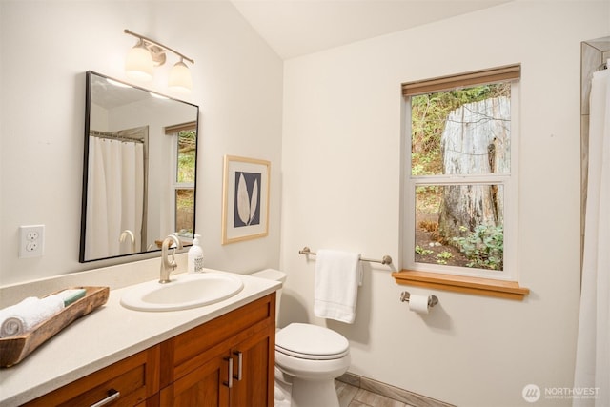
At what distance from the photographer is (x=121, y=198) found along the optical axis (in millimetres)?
1392

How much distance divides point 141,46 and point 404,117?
1574 millimetres

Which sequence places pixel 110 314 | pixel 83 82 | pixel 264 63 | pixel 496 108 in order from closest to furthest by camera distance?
pixel 110 314, pixel 83 82, pixel 496 108, pixel 264 63

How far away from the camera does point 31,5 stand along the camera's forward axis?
3.61 feet

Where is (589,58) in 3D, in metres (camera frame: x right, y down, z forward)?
(1.40, -0.71, 1.53)

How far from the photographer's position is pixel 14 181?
42.1 inches

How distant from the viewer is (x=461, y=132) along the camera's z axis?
1977 mm

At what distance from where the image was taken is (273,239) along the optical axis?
2.40m

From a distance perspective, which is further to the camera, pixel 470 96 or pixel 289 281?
pixel 289 281

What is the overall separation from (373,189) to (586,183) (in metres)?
1.08

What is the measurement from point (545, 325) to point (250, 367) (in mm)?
1525

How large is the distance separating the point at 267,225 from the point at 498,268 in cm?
152

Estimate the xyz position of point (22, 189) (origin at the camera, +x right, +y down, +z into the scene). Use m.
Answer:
(-0.99, -0.05, 1.09)

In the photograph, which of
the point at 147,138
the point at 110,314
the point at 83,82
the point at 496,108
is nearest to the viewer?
the point at 110,314

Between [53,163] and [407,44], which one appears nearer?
[53,163]

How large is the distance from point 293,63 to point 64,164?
1759mm

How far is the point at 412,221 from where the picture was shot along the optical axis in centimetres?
210

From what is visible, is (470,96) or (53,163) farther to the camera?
(470,96)

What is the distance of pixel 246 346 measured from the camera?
4.24ft

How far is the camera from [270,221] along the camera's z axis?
2.36 meters

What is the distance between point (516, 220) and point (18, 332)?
2185 mm

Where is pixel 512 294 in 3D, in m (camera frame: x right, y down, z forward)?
(1.12, 0.49, 1.68)

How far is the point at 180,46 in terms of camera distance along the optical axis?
5.42 ft
